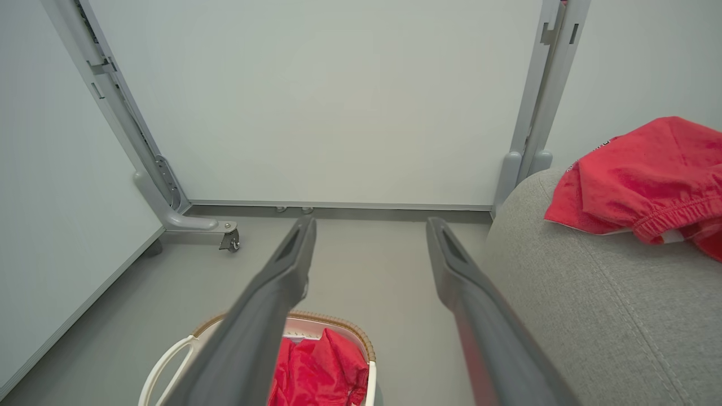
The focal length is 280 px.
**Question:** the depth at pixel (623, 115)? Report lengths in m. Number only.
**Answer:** 0.576

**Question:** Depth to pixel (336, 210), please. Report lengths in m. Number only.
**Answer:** 0.915

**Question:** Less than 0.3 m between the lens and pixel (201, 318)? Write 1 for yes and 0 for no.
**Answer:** 0

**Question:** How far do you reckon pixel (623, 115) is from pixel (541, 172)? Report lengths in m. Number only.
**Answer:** 0.362

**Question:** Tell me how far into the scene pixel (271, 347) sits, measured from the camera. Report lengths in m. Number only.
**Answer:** 0.070

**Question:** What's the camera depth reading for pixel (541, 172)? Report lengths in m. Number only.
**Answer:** 0.416

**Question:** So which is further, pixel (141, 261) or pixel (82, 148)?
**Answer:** pixel (141, 261)

